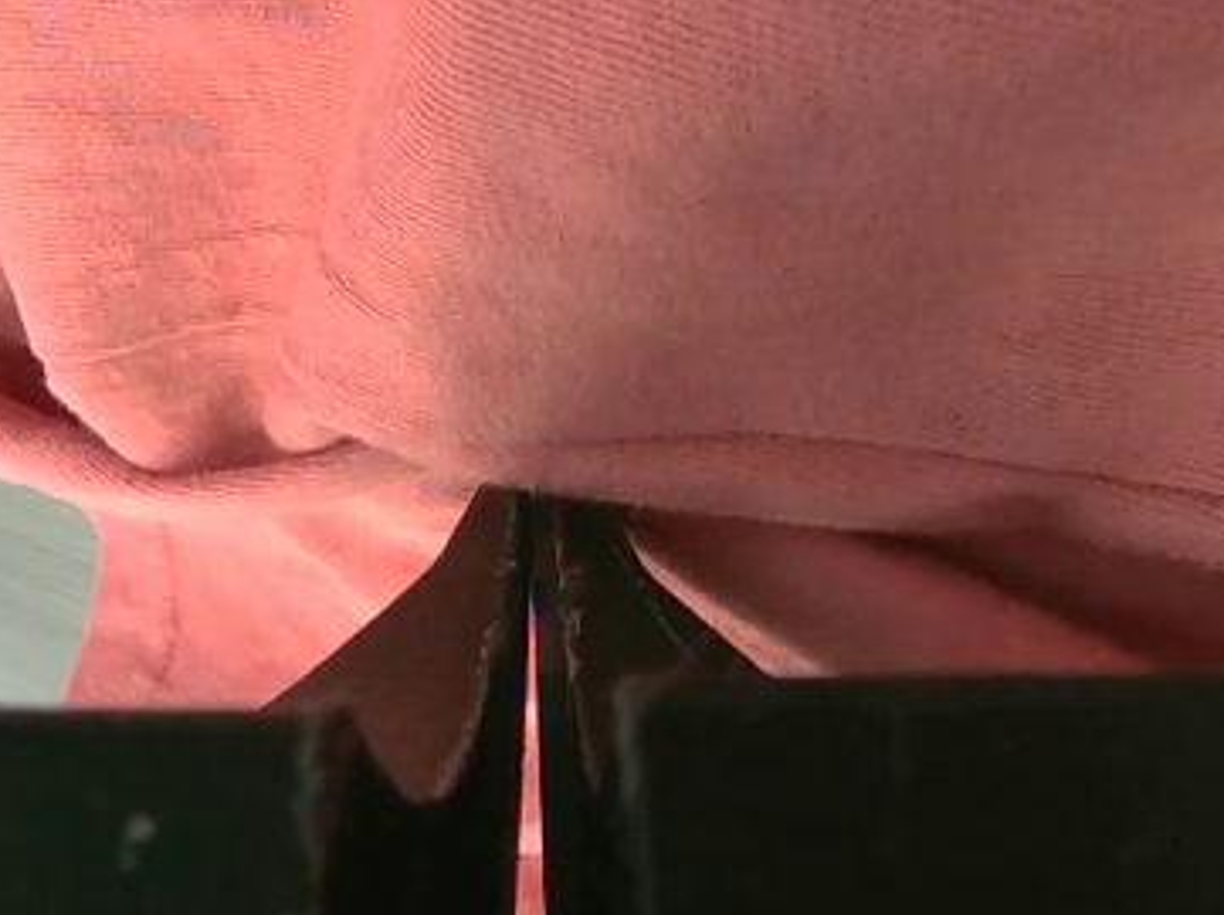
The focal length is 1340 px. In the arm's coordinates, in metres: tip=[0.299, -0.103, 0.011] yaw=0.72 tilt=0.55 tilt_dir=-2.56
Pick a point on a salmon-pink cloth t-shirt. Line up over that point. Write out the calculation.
Salmon-pink cloth t-shirt: at (927, 52)
Going straight down, the gripper lands at: (543, 492)
Offset right in the image ≈ 0.032 m
Offset up in the image ≈ 0.071 m
Image right, in the arm's axes = (cos(yaw), sin(yaw)) = (cos(0.72), sin(0.72)) = (0.752, 0.659)
Image up, in the arm's axes = (-sin(yaw), cos(yaw)) = (-0.659, 0.752)
Move = offset right * image right + offset up * image up = 0.032 * (0.752, 0.659) + 0.071 * (-0.659, 0.752) = (-0.023, 0.074) m
New position = tip + move = (0.299, -0.103) + (-0.023, 0.074) = (0.276, -0.029) m
Length of the move = sqrt((-0.023)^2 + 0.074^2) = 0.077 m
Lined up before the move (within 0.02 m)? 0.077 >= 0.02, so no
